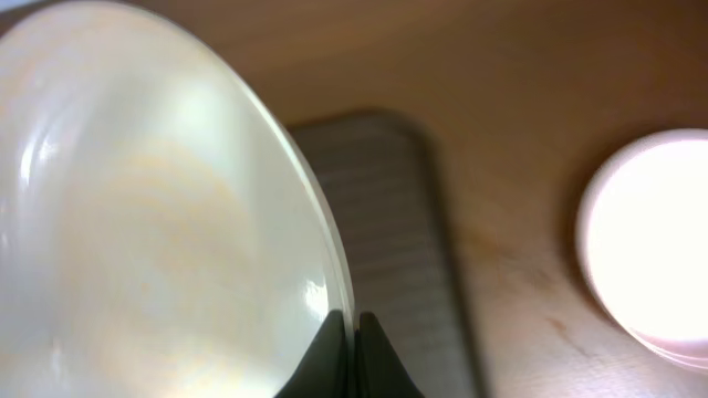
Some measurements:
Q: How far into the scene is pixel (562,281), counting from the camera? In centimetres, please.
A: 32.0 cm
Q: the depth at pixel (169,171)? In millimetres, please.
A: 121 mm
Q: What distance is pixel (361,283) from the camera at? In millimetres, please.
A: 329 mm
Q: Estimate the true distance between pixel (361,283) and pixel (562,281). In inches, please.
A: 7.1 in
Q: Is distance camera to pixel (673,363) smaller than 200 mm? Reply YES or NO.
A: NO
